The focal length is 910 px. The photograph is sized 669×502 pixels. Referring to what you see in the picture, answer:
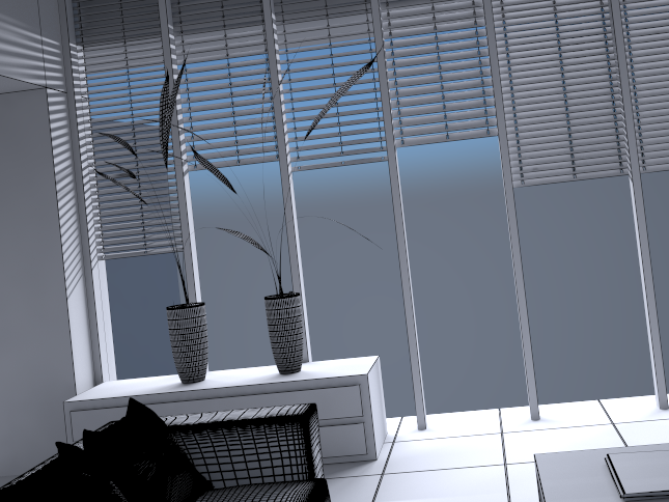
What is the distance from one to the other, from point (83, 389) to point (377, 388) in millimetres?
1750

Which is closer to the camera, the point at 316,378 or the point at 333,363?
the point at 316,378

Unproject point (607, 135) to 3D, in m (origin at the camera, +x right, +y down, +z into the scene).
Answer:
(1.60, -0.68, 5.26)

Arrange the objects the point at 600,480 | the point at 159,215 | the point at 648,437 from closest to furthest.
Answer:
the point at 600,480, the point at 648,437, the point at 159,215

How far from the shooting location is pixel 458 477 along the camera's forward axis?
4.39 meters

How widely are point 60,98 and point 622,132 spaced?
3.36m

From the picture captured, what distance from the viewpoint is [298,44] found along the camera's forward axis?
6.54 meters

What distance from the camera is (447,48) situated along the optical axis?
17.6 feet

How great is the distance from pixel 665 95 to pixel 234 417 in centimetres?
320

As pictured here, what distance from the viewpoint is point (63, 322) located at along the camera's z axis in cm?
542

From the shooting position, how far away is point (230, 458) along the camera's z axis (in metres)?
3.60

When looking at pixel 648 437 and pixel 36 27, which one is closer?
pixel 648 437

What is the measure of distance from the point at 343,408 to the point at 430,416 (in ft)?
3.37

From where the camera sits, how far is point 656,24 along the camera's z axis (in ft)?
17.0

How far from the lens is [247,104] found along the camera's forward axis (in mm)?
5575

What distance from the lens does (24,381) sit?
5481 millimetres

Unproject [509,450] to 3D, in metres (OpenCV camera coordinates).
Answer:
(0.90, 1.02, 4.73)

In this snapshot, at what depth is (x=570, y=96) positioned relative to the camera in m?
5.28

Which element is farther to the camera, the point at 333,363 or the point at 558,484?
the point at 333,363

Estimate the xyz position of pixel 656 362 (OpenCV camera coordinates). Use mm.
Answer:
(1826, 631, 5174)

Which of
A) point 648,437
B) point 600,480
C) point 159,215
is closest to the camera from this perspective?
point 600,480

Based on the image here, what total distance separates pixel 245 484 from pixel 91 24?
11.6ft

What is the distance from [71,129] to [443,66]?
2305 millimetres
